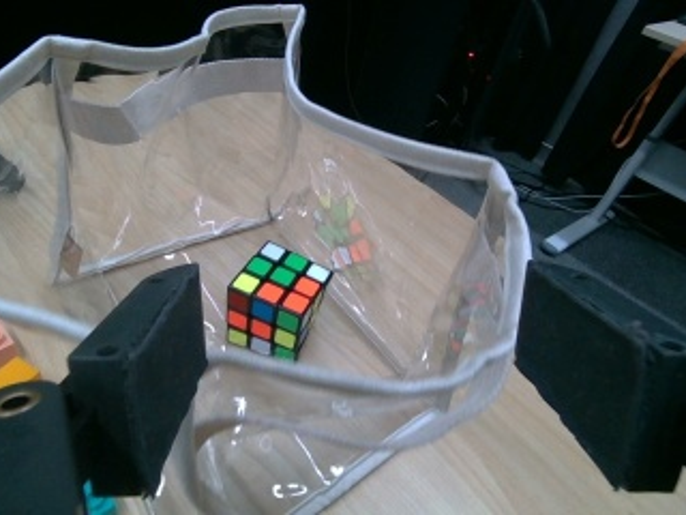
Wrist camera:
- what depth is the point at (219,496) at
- 10.5 in
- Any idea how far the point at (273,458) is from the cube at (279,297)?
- 4.0 in
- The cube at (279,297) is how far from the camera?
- 12.2 in
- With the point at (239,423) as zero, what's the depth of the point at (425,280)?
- 5.9 in
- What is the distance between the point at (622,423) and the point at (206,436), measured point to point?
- 10.5 in
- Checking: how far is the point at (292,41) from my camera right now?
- 10.4 in
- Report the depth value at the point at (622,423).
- 2.8 in
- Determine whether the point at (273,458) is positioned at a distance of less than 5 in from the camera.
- Nope
